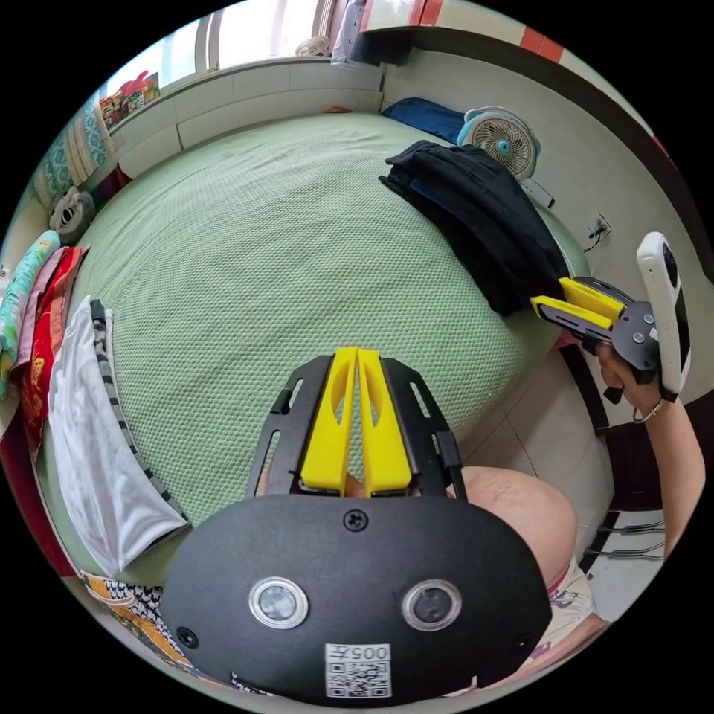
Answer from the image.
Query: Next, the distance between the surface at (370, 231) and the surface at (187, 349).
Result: Somewhere around 13.4 in.
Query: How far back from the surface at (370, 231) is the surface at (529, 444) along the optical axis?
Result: The surface at (529, 444) sits 18.6 in further back.
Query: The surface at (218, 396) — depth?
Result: Estimated at 8.8 in.
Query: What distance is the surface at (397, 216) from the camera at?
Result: Its depth is about 13.3 in.
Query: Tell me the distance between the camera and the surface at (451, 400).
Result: Roughly 10.1 in from the viewpoint.
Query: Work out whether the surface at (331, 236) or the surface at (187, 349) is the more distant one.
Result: The surface at (331, 236) is the farther one.
